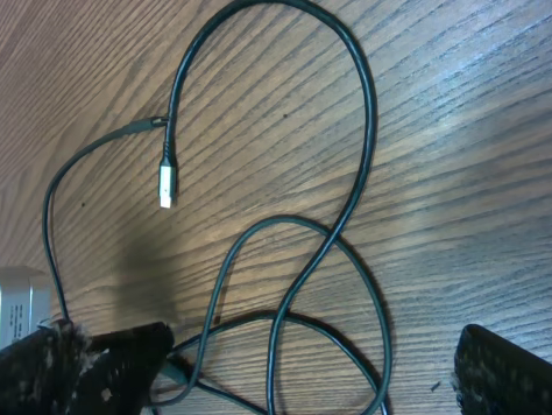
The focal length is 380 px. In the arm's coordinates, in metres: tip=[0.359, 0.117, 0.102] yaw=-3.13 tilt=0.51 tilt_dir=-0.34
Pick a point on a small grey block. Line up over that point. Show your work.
Small grey block: pixel (11, 301)
Going straight down, the gripper lands at: (379, 223)
Offset right in the picture ≈ -0.141 m
Offset up in the picture ≈ -0.029 m
Picture right, in the arm's axes = (cos(yaw), sin(yaw)) = (cos(-3.13), sin(-3.13)) = (-1.000, -0.012)
Picture up, in the arm's axes = (-sin(yaw), cos(yaw)) = (0.012, -1.000)
Move = offset right × picture right + offset up × picture up = -0.141 × (-1.000, -0.012) + (-0.029) × (0.012, -1.000) = (0.141, 0.031) m
Goal = tip + move = (0.359, 0.117) + (0.141, 0.031) = (0.500, 0.148) m
Distance to move = √(0.141² + 0.031²) = 0.144 m
Lined up to begin with (within 0.02 m)? 0.144 ≥ 0.02, so no
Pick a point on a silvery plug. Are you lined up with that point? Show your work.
Silvery plug: pixel (167, 185)
Going straight down, the gripper lands at: (379, 223)
Offset right in the picture ≈ -0.137 m
Offset up in the picture ≈ 0.007 m
Picture right, in the arm's axes = (cos(yaw), sin(yaw)) = (cos(-3.13), sin(-3.13)) = (-1.000, -0.012)
Picture up, in the arm's axes = (-sin(yaw), cos(yaw)) = (0.012, -1.000)
Move = offset right × picture right + offset up × picture up = -0.137 × (-1.000, -0.012) + 0.007 × (0.012, -1.000) = (0.137, -0.005) m
Goal = tip + move = (0.359, 0.117) + (0.137, -0.005) = (0.496, 0.112) m
Distance to move = √(0.137² + (-0.005)²) = 0.137 m
Lined up (within 0.02 m)? 0.137 ≥ 0.02, so no
